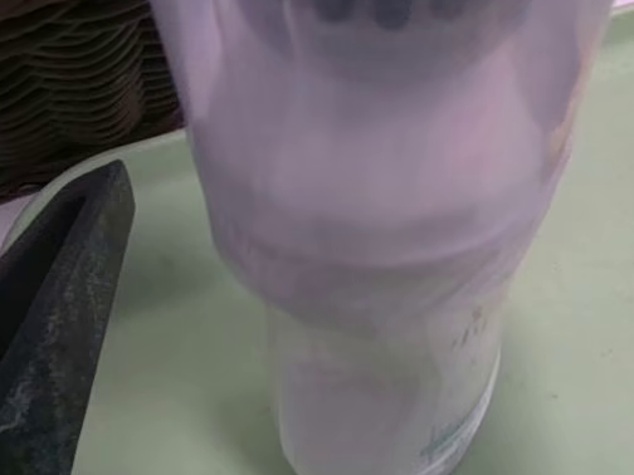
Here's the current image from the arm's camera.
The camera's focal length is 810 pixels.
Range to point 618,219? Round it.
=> 20 cm
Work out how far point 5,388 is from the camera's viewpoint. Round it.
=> 8 cm
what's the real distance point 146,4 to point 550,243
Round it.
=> 11 cm
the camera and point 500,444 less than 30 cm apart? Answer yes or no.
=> yes
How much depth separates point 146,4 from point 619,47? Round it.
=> 8 cm
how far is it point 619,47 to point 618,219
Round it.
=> 6 cm
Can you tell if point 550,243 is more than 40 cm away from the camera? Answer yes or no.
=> no
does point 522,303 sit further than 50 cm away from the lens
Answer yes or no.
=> no
